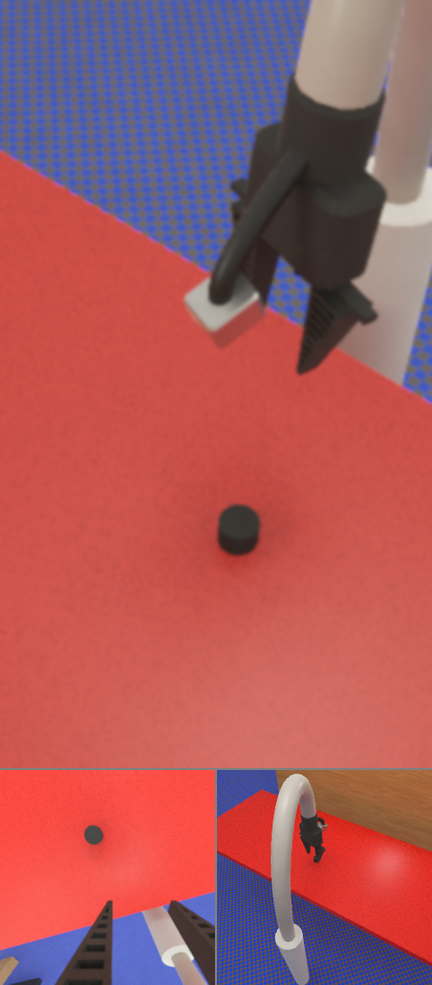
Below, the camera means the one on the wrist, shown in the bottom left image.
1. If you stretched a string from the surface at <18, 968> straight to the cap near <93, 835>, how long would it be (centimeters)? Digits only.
232.1
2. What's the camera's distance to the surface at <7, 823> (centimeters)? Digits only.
17.0
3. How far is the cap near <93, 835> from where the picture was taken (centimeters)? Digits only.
15.3
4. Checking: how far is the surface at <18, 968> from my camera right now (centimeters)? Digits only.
156.1
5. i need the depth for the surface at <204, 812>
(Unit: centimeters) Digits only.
15.2
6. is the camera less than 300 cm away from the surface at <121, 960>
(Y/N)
Y
